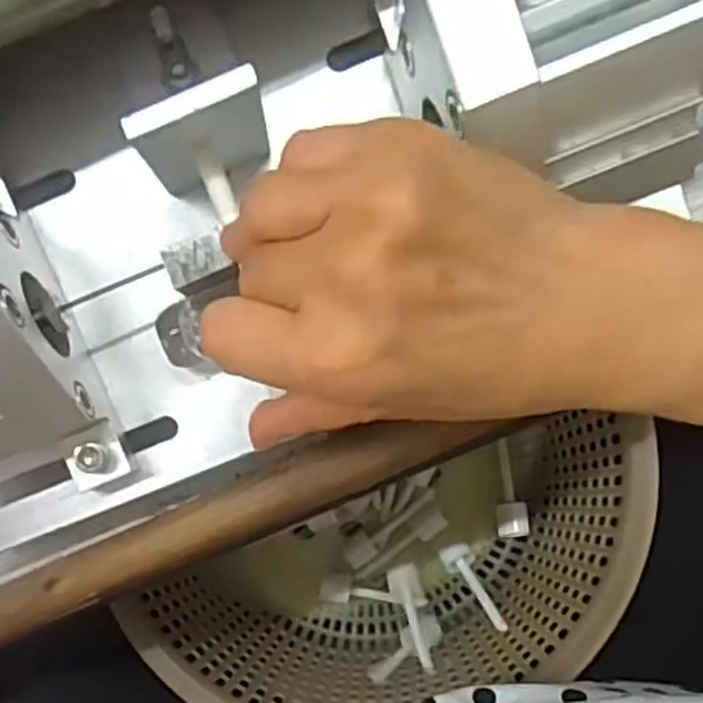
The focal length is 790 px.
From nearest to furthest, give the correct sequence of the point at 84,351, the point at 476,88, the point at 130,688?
the point at 476,88 < the point at 84,351 < the point at 130,688

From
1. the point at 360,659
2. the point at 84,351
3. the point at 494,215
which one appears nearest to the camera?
the point at 494,215

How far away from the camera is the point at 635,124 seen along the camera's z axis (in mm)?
240

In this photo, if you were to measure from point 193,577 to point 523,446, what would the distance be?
9.69 inches

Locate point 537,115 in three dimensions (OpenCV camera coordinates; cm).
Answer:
(4.7, -5.7, 22.4)

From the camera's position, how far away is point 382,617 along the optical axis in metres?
0.541

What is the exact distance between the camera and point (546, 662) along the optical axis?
1.390 ft

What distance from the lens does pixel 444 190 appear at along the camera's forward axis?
0.186 meters

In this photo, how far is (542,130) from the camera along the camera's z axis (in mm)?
228

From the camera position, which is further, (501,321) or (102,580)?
(102,580)

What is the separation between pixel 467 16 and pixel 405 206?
63 millimetres

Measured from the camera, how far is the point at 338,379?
7.46 inches

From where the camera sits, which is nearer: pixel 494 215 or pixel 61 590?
pixel 494 215

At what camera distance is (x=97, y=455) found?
25.6cm

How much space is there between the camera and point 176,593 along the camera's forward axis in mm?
487

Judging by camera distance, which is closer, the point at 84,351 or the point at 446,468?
the point at 84,351

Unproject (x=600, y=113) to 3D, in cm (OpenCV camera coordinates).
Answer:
(6.6, -6.0, 23.5)

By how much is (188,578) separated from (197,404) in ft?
0.916

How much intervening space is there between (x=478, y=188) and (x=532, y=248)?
0.063 feet

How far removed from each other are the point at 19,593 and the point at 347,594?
0.284 m

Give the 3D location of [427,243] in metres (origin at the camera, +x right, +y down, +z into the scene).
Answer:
(0.016, -0.021, 0.183)

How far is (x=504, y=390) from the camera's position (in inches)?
7.96
